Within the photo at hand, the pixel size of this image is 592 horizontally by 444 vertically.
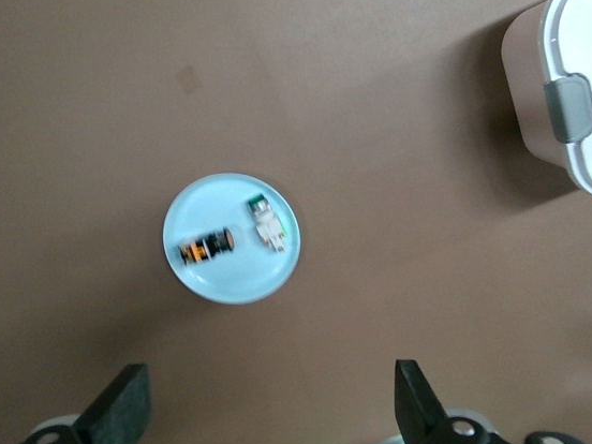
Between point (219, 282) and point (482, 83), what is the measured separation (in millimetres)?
450

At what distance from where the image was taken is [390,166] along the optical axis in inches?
22.24

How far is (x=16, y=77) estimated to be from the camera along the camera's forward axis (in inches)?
20.34

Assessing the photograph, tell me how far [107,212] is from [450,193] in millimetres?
476

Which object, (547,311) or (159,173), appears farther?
(547,311)

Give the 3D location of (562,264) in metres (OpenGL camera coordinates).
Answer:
(0.399, -0.063, -0.613)

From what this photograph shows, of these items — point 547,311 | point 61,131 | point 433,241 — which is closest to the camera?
point 61,131

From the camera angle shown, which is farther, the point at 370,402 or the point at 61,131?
the point at 370,402

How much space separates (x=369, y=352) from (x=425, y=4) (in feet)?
1.63

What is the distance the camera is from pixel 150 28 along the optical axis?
0.51m

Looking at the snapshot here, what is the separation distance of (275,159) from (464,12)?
0.997 feet

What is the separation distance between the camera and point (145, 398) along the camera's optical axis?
14.9cm

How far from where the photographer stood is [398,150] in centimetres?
55.9

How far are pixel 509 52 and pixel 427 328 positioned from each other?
0.40m

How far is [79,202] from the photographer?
1.852 feet

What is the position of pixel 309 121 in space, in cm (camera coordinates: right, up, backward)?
(1.8, 13.2, -54.5)

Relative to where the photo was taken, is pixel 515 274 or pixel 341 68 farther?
pixel 515 274

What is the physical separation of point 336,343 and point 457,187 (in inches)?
11.57

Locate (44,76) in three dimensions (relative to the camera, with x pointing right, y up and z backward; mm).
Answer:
(-315, 182, -517)

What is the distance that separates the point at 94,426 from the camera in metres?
0.12

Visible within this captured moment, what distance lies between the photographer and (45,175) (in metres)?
0.55

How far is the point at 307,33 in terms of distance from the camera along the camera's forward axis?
1.683 ft

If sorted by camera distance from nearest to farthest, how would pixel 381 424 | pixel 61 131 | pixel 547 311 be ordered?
pixel 61 131
pixel 547 311
pixel 381 424
